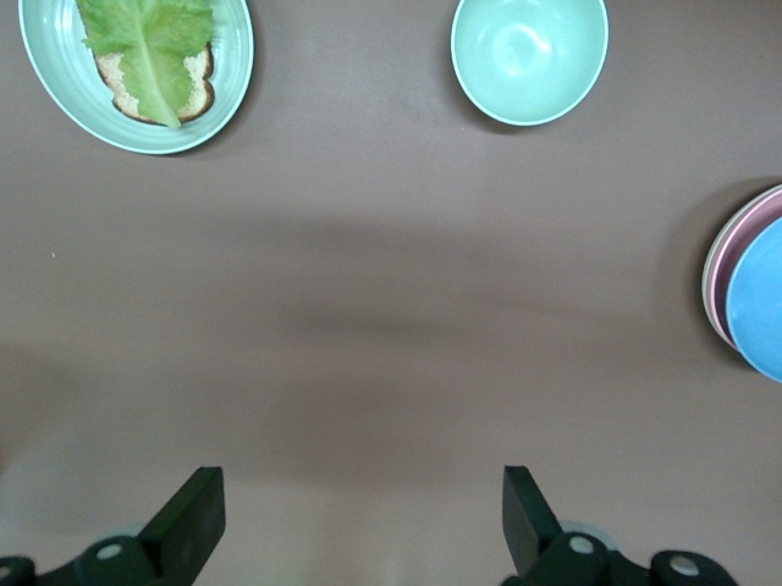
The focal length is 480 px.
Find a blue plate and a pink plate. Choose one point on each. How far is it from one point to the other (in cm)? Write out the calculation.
Blue plate: at (53, 29), depth ~ 42.3 cm
Pink plate: at (753, 219), depth ~ 47.6 cm
Offset in the image plane ~ 69.0 cm
Depth offset = 47.6 - 42.3 = 5.3 cm
Straight-line distance = sqrt(offset in the image plane**2 + depth offset**2) = sqrt(69.0**2 + 5.3**2) = 69.2 cm
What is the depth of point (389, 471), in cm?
58.3
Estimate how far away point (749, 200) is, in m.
0.49
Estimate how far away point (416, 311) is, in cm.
52.0
